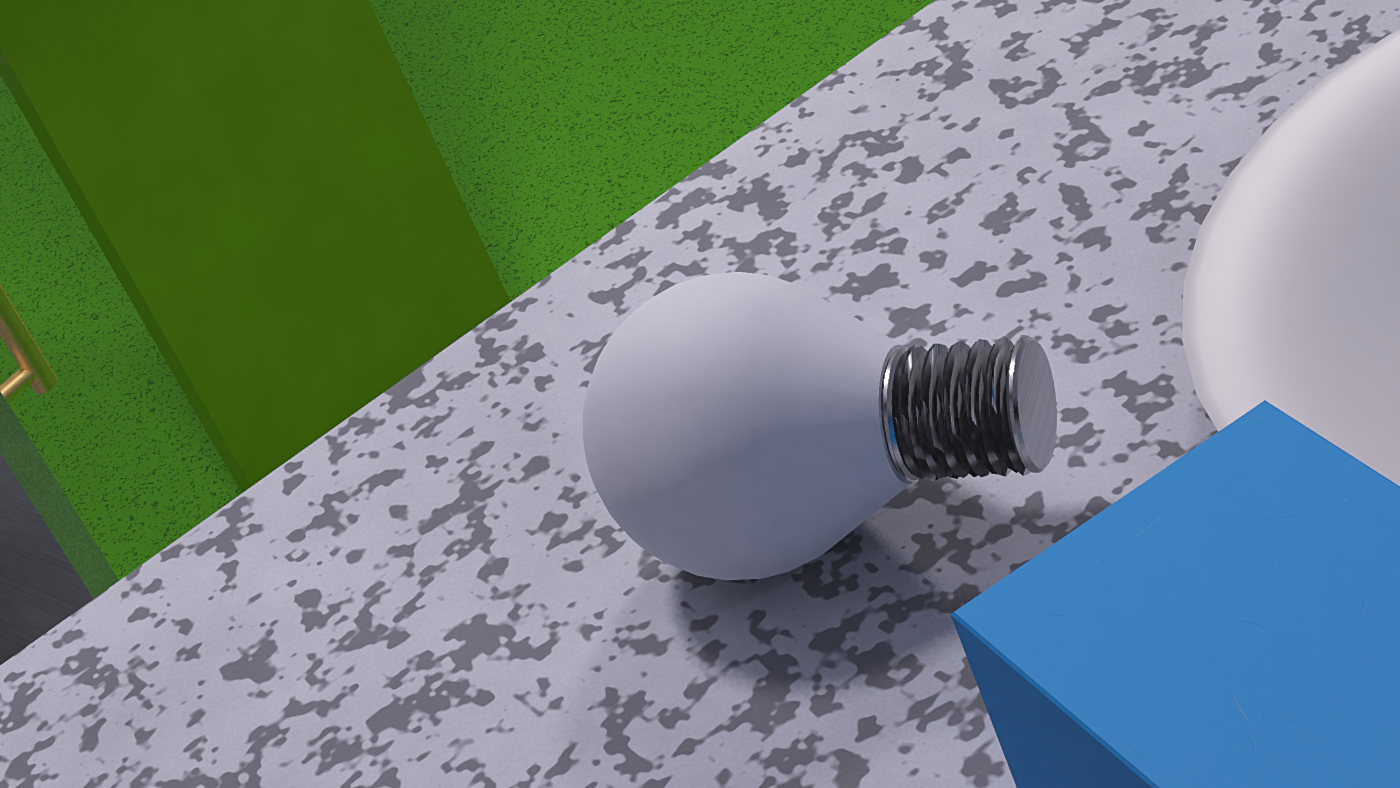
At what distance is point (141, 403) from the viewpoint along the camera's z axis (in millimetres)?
2002

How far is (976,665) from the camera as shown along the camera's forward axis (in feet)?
1.376

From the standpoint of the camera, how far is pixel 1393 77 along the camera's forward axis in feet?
1.845

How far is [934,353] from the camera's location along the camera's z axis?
501mm

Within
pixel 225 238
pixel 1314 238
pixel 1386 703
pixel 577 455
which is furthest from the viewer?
pixel 225 238

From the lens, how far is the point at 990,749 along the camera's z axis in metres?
0.477

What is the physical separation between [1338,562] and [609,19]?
185.6 cm

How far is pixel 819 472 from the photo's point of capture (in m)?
0.497

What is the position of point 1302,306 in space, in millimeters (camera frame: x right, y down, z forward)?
(115, -17, 520)

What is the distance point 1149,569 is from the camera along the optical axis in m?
0.409

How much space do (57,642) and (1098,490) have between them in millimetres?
230

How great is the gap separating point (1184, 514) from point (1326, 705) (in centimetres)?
4.8

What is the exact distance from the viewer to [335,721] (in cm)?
54.1

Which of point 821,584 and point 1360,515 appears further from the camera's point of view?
point 821,584

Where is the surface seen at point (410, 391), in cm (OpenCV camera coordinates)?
(-6.6, -0.1, 62.2)

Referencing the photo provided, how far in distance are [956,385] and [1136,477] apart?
0.047 meters
